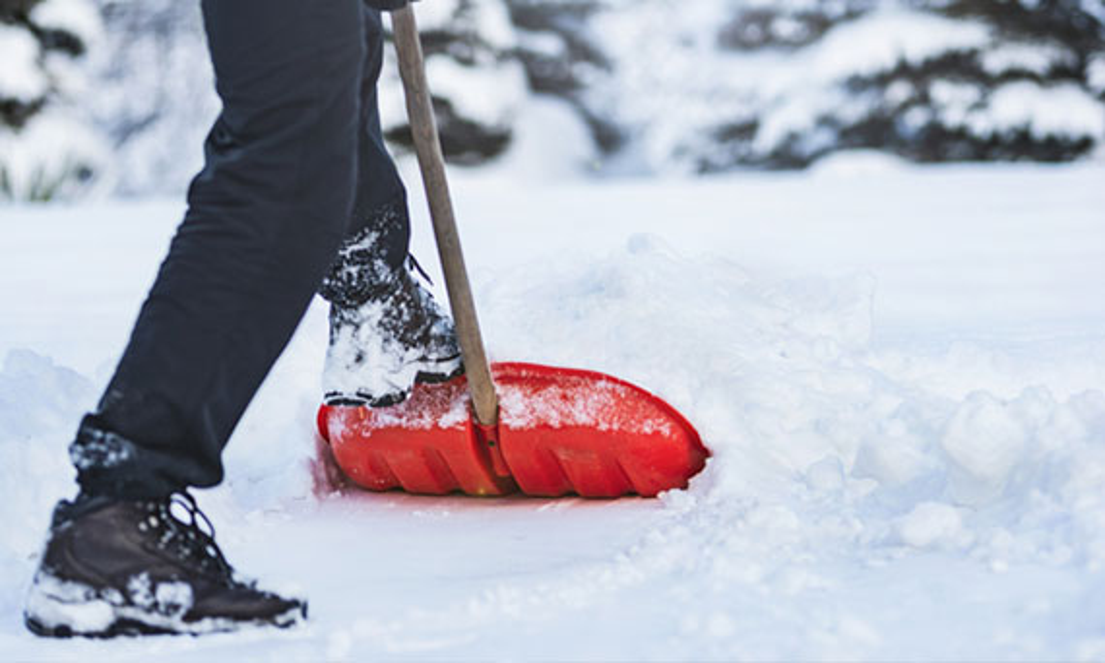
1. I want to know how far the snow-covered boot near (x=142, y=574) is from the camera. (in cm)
176.6 cm.
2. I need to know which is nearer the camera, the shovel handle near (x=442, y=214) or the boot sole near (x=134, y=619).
The boot sole is the nearer one.
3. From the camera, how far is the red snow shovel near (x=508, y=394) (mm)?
2235 mm, roughly.
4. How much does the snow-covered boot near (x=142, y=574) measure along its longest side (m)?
0.274 m or so.
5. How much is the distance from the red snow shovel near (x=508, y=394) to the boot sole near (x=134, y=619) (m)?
My estimate is 0.629 m.
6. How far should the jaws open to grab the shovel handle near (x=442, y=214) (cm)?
Maybe 2.8 cm.
